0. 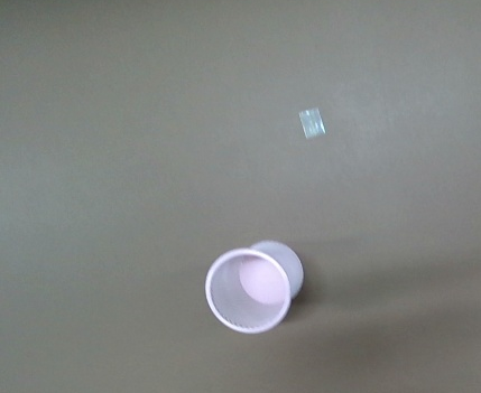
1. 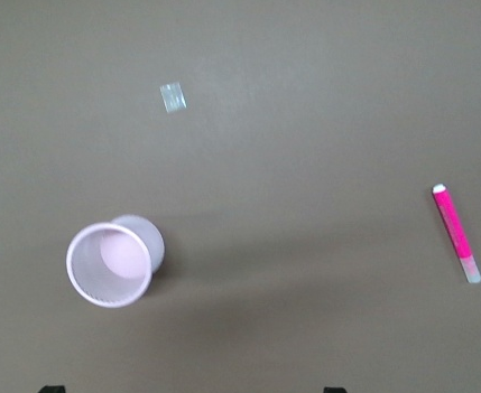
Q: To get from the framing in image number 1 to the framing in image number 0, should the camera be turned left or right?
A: left
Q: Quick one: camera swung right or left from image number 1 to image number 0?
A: left
